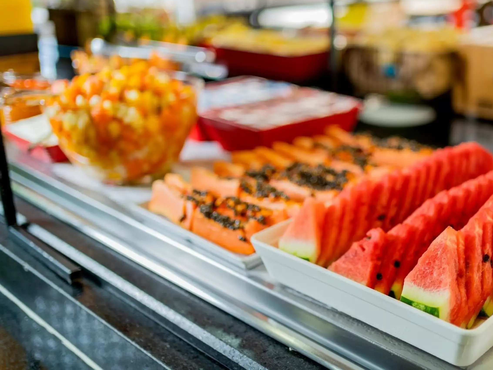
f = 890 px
**So how far away from us is the red plastic tray at column 270, row 136 in this picture? (in m) A rough figure will do. Digits only.**
1.6

